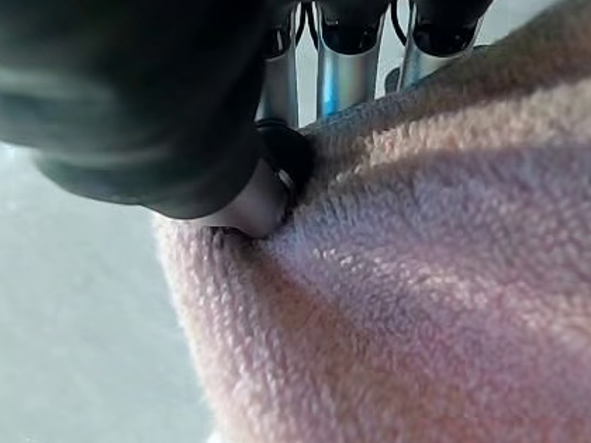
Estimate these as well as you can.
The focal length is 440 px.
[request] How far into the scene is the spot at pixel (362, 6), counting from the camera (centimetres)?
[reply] ~9.1 cm
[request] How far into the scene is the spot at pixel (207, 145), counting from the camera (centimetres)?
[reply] ~7.6 cm
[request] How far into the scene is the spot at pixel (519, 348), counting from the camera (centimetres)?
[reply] ~10.9 cm
